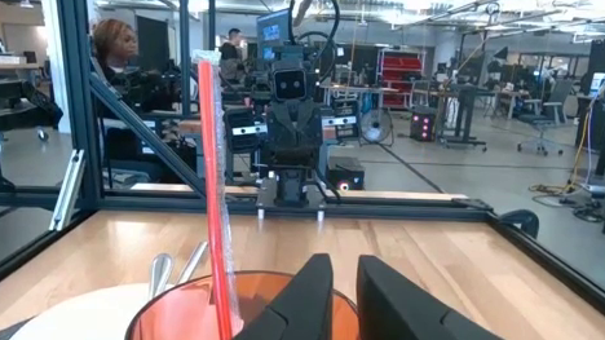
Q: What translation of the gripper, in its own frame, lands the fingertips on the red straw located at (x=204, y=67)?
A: left 58 millimetres; up 49 millimetres; forward 120 millimetres
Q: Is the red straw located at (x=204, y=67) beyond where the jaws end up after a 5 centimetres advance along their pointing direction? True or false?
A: true
